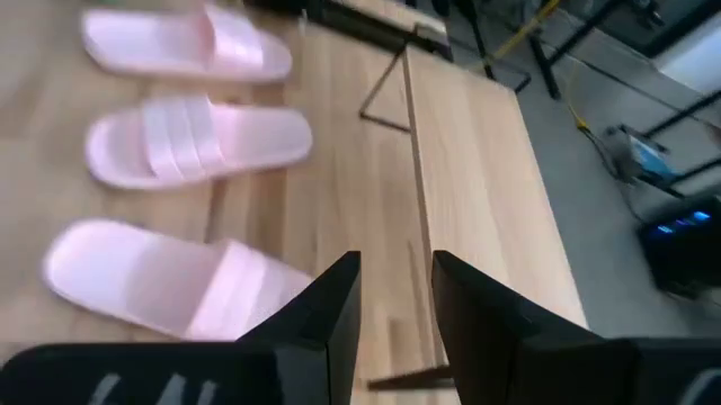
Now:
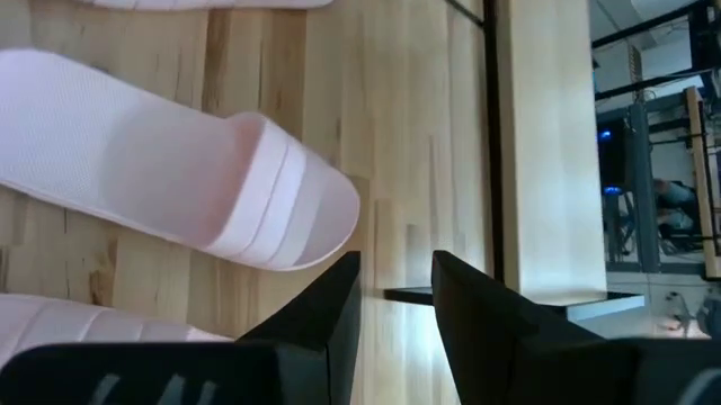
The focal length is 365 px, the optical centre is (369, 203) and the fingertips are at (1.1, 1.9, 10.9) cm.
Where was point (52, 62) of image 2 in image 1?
[111, 226]
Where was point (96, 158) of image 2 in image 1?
[125, 279]
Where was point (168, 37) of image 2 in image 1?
[184, 200]
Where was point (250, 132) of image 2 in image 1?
[221, 250]
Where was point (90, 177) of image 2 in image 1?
[121, 292]
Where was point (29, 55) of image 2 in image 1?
[98, 224]
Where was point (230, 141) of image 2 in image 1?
[211, 258]
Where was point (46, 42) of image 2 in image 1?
[114, 213]
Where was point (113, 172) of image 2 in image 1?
[135, 288]
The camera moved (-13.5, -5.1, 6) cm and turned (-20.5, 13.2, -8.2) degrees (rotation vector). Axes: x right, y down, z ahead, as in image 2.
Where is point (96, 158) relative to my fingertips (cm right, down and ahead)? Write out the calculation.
In image 1: (125, 279)
Lens distortion: small
Corrected for the turn = (125, 279) rotated by (20.5, -13.2, 8.2) degrees = (-25, 98)
Shift in x = -25 - 96 = -121 px
Pixels from centre = -25 - 369 = -394 px
Depth = (focal length * move right - pixels from centre * move ahead) / shift = (365 * (-13.5) - (-394) * 6) / (-121) = (-4927.5 - (-2364)) / (-121) = -2563.5 / (-121) = 21.2 cm
Right of the camera ~ -16.1 cm
Down from the camera ~ -2.7 cm
Offset = (right, down, depth) - fingertips = (-16.1, -2.7, 21.2) - (1.1, 1.9, 10.9) = (-17.2, -4.6, 10.3) cm
Would closing now pinch that exact spot? no
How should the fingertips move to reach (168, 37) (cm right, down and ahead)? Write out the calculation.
In image 1: (184, 200)
Lens distortion: small
Corrected for the turn = (184, 200) rotated by (20.5, -13.2, 8.2) degrees = (50, 7)
Shift in x = 50 - 168 = -118 px
Pixels from centre = 50 - 369 = -319 px
Depth = (focal length * move right - pixels from centre * move ahead) / shift = (365 * (-13.5) - (-319) * 6) / (-118) = (-4927.5 - (-1914)) / (-118) = -3013.5 / (-118) = 25.5 cm
Right of the camera ~ -14.2 cm
Down from the camera ~ -11.8 cm
Offset = (right, down, depth) - fingertips = (-14.2, -11.8, 25.5) - (1.1, 1.9, 10.9) = (-15.3, -13.7, 14.6) cm
Would closing now pinch that exact spot? no
